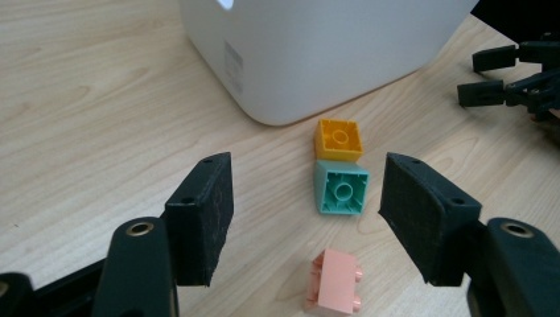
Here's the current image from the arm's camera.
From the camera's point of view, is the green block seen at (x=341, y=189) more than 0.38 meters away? no
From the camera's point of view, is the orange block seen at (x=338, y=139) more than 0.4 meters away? no
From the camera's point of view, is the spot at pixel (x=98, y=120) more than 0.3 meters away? no
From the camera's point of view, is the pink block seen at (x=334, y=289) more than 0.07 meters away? yes
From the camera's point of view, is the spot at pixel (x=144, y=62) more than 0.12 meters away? yes
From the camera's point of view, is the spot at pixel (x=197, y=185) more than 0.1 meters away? no
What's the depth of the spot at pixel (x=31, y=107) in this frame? 0.22 meters
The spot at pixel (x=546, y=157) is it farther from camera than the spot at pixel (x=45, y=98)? yes
